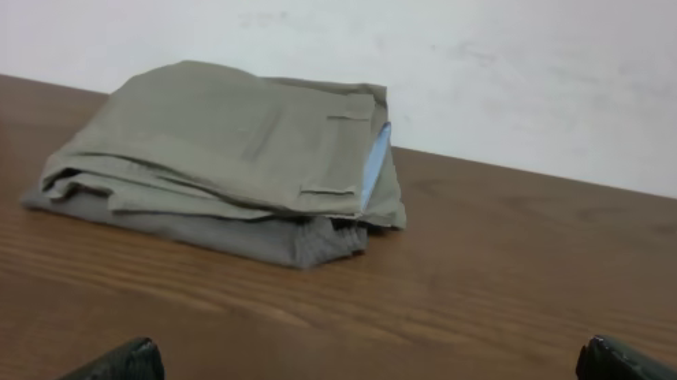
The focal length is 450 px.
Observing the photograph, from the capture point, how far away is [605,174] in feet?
1.90

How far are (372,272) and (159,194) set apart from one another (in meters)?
0.19

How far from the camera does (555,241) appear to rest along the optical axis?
1.475 ft

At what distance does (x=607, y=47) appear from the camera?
1.658 feet

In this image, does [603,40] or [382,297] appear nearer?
[382,297]

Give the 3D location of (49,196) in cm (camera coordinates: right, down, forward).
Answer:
(-23.6, 0.5, 38.1)

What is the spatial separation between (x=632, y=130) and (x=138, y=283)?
1.924ft

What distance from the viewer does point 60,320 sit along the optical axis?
0.30 metres

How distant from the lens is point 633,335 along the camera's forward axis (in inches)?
13.46

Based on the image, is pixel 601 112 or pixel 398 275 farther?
pixel 601 112

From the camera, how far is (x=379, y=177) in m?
0.44

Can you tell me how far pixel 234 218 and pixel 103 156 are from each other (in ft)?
0.40

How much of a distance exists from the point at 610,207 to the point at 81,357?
570 millimetres

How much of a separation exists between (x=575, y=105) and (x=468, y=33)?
0.548ft

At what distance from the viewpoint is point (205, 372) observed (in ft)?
0.90

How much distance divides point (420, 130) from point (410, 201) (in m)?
0.14

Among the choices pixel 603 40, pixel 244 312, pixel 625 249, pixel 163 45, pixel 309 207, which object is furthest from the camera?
pixel 163 45

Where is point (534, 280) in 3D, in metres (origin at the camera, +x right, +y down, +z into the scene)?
(0.178, 0.083, 0.388)

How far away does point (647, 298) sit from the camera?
38.6 cm

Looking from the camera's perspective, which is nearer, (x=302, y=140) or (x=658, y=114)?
(x=302, y=140)

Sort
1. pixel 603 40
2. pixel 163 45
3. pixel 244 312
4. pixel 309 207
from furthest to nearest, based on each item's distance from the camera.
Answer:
pixel 163 45 > pixel 603 40 > pixel 309 207 > pixel 244 312

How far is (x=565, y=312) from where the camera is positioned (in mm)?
357

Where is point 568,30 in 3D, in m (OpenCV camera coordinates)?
(0.269, -0.187, 0.504)
